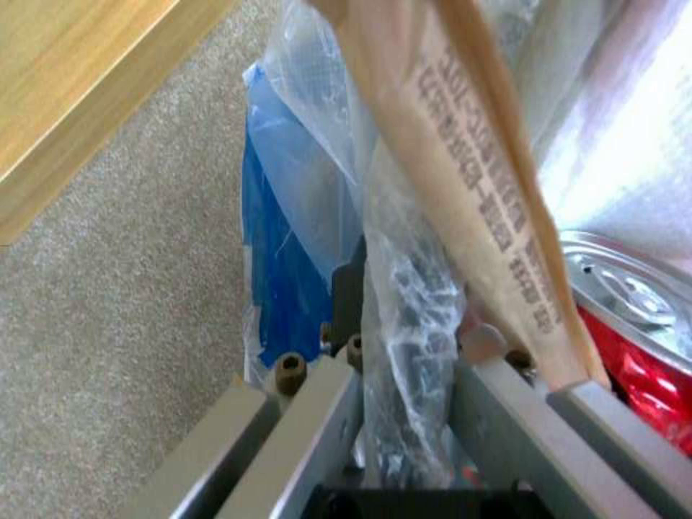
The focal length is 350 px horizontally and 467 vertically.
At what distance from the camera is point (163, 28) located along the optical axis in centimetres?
27.4

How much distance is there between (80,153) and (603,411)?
0.37 metres

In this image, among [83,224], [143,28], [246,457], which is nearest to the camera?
[246,457]

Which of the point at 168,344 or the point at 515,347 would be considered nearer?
the point at 515,347

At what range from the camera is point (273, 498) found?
0.206 feet

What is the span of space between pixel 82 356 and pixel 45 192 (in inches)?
4.38

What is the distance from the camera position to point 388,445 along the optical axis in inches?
3.55

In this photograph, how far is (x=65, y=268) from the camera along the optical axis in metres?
0.31

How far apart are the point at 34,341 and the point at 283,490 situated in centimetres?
35.4

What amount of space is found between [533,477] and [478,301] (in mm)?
32

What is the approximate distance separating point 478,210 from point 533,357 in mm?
39

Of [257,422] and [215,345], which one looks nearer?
[257,422]

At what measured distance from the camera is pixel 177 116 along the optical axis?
34.5cm

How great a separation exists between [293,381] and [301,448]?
2.9cm

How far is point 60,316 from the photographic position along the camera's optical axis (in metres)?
0.31

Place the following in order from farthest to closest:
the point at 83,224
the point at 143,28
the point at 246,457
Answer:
the point at 83,224 → the point at 143,28 → the point at 246,457

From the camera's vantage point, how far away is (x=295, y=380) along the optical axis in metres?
0.10

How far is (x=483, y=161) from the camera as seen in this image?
75 mm

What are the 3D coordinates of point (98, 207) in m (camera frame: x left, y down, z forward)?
(0.224, -0.035, 0.321)

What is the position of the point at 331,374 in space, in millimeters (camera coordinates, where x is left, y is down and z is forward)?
(3, 22, 90)

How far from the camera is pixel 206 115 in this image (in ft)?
1.17

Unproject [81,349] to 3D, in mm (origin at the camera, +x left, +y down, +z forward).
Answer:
(237, 61, 316)

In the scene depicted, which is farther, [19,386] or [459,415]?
[19,386]
